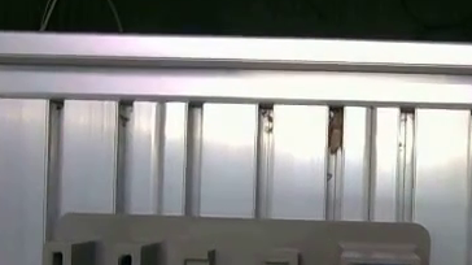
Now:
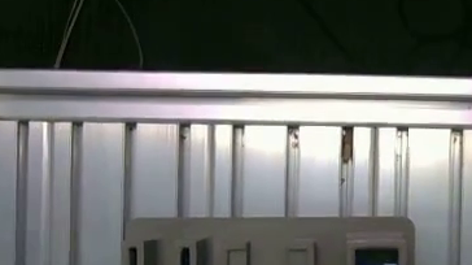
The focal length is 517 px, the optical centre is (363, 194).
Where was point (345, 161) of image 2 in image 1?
[333, 151]
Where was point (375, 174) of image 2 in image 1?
[371, 169]
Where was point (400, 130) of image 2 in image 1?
[404, 111]
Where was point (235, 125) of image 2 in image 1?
[191, 103]
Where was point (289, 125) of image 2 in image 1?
[261, 104]
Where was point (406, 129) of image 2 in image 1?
[412, 110]
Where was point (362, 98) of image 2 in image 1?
[356, 69]
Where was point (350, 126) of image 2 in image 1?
[340, 106]
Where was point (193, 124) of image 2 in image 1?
[138, 101]
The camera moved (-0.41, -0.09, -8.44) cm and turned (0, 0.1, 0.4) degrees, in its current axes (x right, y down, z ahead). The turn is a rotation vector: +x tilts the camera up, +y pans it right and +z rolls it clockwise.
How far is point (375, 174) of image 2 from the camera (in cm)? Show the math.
In image 1: (371, 169)
Lens distortion: small
With the camera's turn undone = (371, 169) rotated by (0, -0.1, -0.4) degrees = (370, 169)
Disparity in x = 370 - 375 = -5 px, too small to triangulate
Depth by eye ~ 37.7 cm
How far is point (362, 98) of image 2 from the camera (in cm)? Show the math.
In image 1: (356, 69)
Lens distortion: small
With the camera's turn undone = (356, 69) rotated by (0, -0.1, -0.4) degrees = (354, 69)
Disparity in y = 69 - 98 = -29 px
Pixels from centre = 69 - 194 = -125 px
Depth = (focal length * move down - pixels from centre * move ahead) / disparity = (517 * (-0.09) - (-125) * (-8.44)) / (-29) = (-46.53 - 1055) / (-29) = -1101.53 / (-29) = 38.0 cm
